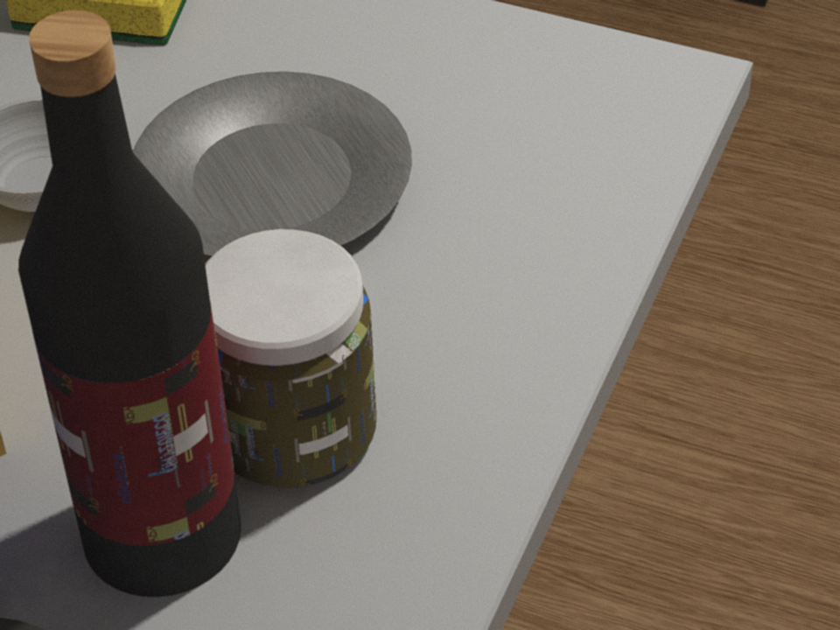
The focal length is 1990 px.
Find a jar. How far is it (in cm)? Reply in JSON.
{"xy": [293, 356], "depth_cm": 90.4}
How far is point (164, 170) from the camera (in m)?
1.12
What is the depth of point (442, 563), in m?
0.94
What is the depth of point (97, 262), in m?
0.79
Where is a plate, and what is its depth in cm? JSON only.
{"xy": [278, 157], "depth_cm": 113.4}
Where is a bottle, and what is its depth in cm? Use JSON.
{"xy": [124, 334], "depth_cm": 80.2}
